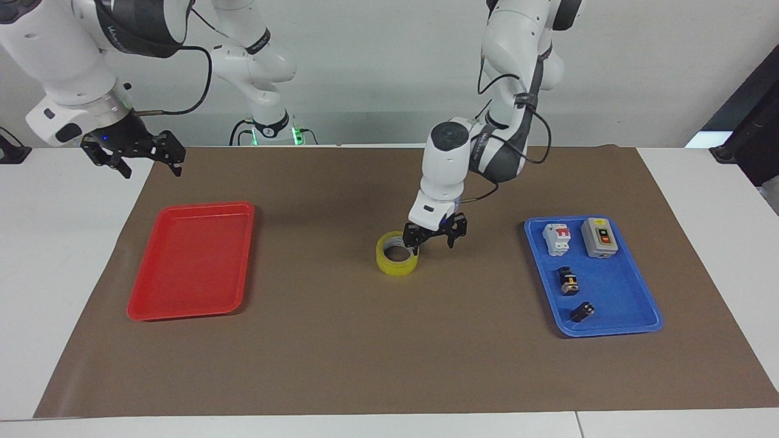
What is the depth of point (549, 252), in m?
1.001
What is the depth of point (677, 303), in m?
0.944
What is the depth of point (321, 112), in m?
1.889
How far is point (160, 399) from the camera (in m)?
0.788
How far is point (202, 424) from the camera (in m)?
0.763
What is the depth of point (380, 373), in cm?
82.7
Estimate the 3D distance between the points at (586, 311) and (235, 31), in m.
1.126
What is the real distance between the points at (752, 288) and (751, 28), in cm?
132.9
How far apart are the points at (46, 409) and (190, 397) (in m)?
0.287
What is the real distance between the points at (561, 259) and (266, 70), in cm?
98.7
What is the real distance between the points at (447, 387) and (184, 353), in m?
0.594
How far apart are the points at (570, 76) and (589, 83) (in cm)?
11.8
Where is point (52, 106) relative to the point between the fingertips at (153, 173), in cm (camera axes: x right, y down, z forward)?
-1.9, -6.9, -19.3
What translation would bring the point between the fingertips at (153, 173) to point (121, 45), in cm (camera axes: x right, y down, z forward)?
7.8, -15.4, -19.5
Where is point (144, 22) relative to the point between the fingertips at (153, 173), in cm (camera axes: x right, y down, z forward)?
12.8, -17.3, -22.1
